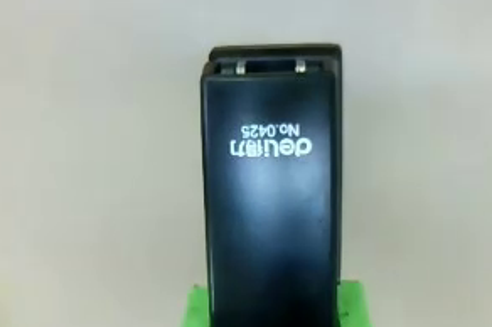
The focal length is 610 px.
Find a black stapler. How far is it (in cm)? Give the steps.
Position in the image: (273, 203)
Opposite edges: (208, 286), (338, 285)
Span in pixels = sqrt((338 - 208)^2 + (286 - 285)^2) = 130 px
True span: about 2.7 cm
Depth = focal length * true span / span in pixels = 610 * 2.7 / 130 = 12.7 cm
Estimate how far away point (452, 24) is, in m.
0.303
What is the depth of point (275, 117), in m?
0.119
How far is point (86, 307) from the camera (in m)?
0.344
